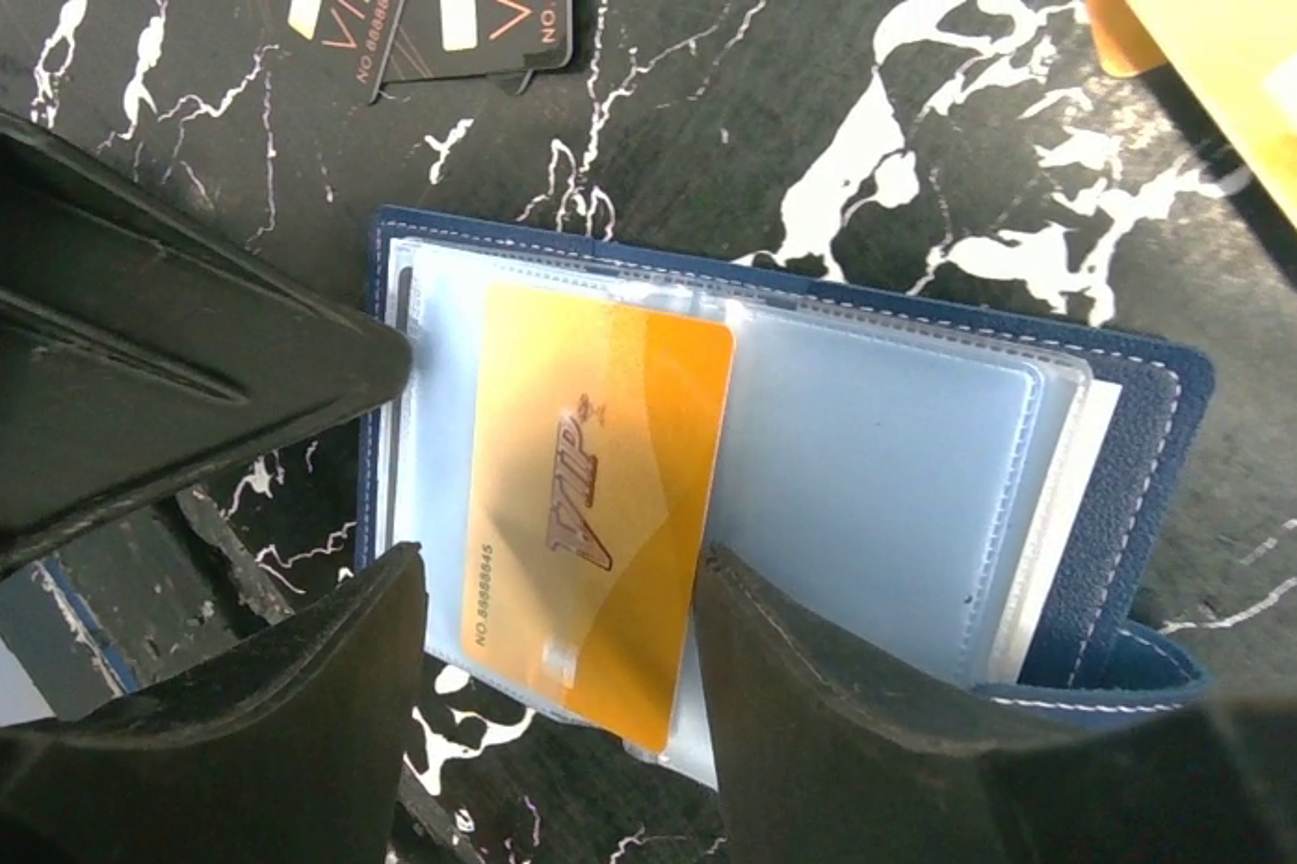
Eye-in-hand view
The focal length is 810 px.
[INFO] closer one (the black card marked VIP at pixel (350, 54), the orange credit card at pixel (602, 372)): orange credit card
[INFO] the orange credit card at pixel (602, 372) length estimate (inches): 3.3
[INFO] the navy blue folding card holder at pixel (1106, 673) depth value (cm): 12.2
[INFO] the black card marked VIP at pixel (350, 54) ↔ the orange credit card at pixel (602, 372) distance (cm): 9.6
